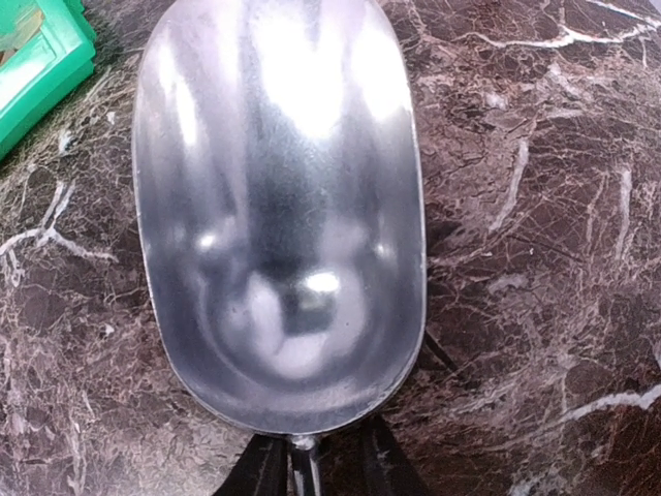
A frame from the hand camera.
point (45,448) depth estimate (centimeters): 10.3
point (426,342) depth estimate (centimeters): 10.2
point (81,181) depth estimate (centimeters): 13.0
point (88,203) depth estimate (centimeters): 12.7
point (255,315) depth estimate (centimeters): 9.0
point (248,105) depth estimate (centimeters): 7.4
